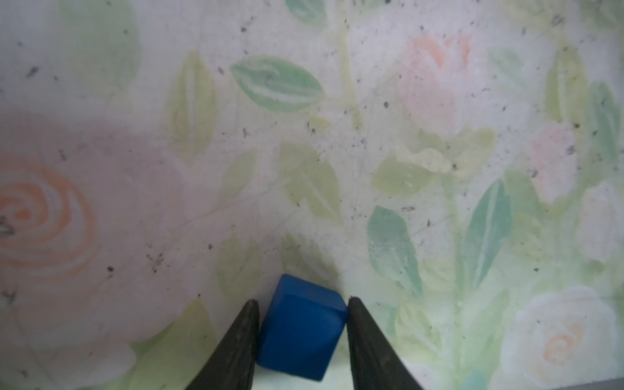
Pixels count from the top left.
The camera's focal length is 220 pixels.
Operator: Say whether the dark blue cube at x=301, y=334 is located less than 5 centimeters from the camera that shot this. Write 1 for yes and 0 for no.
Robot: 0
Operator: How far into the scene is pixel x=517, y=344, counting from the camera? Tell me briefly.
Robot: 12.4 centimeters.
Operator: What is the distance between the camera and pixel x=130, y=211? Tell me briefly.
Robot: Somewhere near 8.6 centimeters.
Operator: In this picture, how far from the camera is pixel x=433, y=42? Tell me briefly.
Robot: Approximately 9.9 centimeters.
Operator: Straight-line distance, pixel x=517, y=344 to pixel x=314, y=299? Answer in a sentence.
Robot: The distance is about 12.9 centimeters.
Operator: Report the depth value at pixel x=323, y=218. Answer in a sentence.
Robot: It's 9.9 centimeters away.
Operator: Tell me the distance from the viewpoint to pixel x=393, y=124. Tell me briefly.
Robot: Estimated at 9.9 centimeters.
